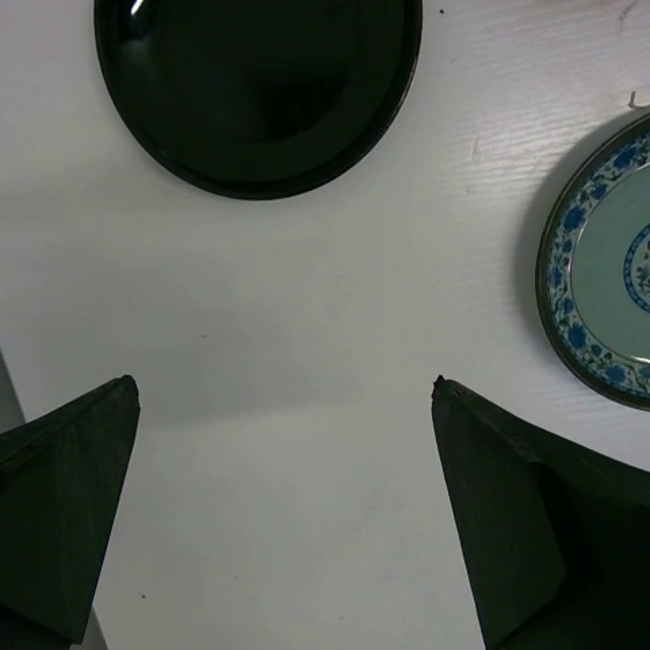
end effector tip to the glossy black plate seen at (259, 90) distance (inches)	7
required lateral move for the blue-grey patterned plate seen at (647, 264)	right
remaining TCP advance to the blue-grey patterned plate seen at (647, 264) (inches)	4
